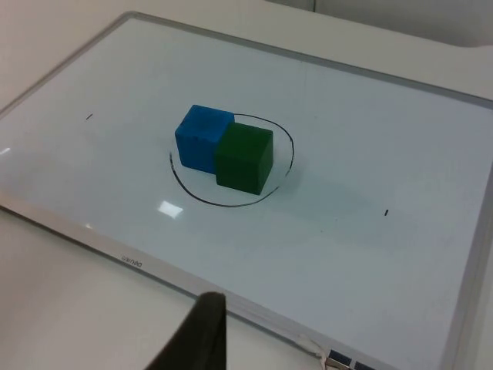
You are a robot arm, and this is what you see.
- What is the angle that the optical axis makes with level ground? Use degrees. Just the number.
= 48
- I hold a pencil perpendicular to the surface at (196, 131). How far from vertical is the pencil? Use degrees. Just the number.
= 2
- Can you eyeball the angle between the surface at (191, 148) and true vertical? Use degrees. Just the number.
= 1
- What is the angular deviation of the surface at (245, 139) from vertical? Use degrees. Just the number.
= 88
